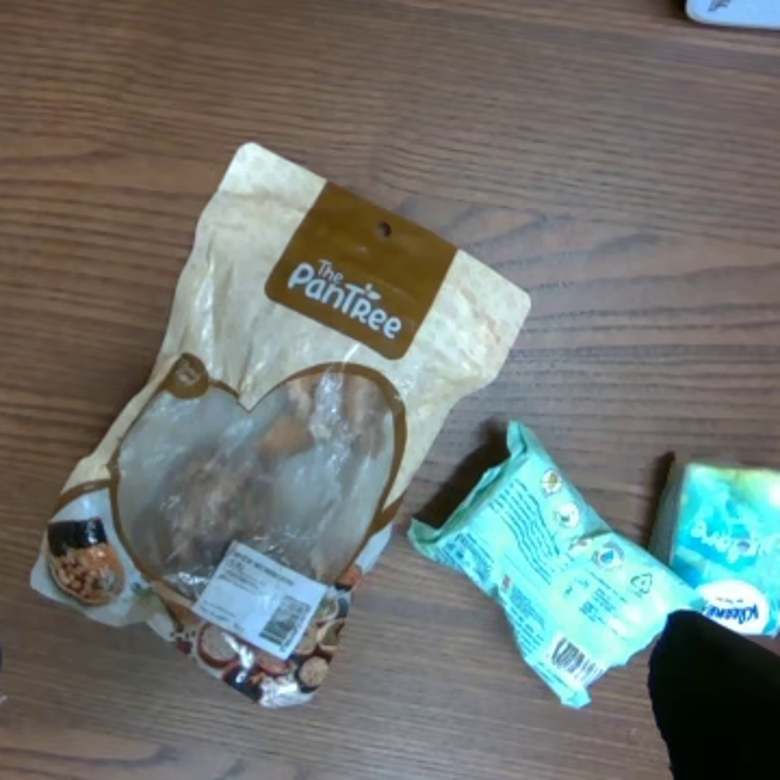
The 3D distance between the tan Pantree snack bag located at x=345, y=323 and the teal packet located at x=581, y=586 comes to 15.6 cm.
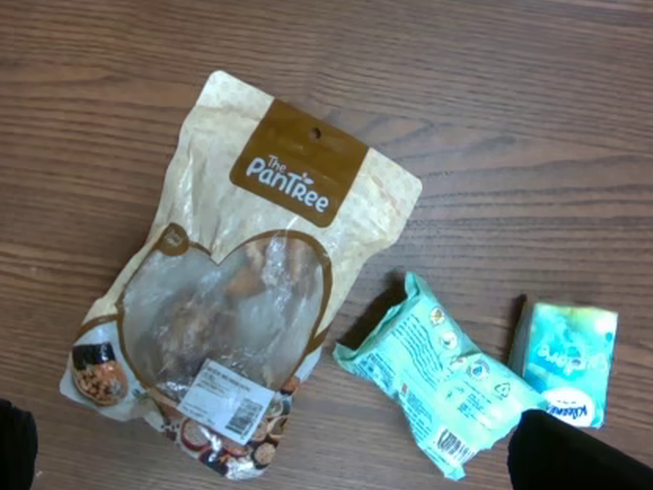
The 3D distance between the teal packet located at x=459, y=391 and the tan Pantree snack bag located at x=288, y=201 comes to 15.6 cm.
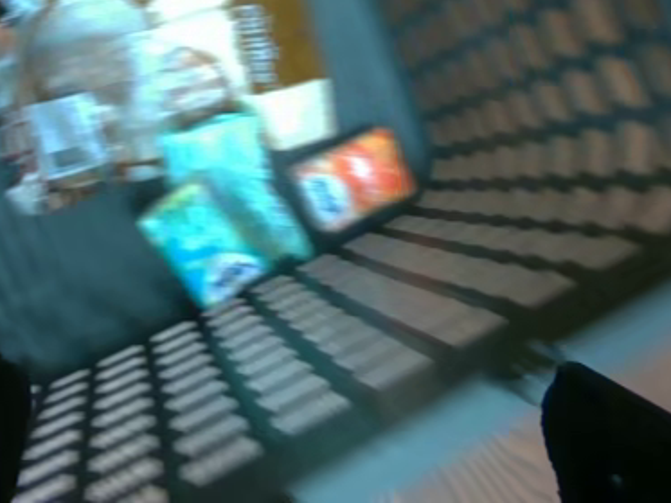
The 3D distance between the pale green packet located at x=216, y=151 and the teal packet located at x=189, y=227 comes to 5.6 cm.
